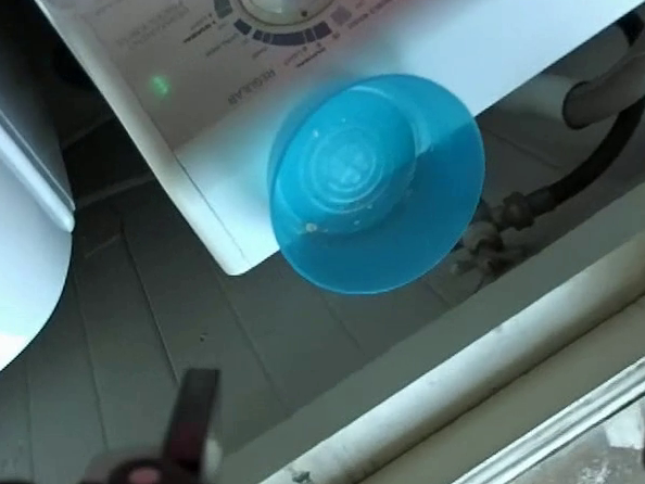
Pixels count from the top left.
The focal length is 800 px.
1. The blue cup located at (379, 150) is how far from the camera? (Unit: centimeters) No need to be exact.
Around 45 centimeters
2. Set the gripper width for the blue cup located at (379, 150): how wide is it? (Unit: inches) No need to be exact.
Around 5 inches
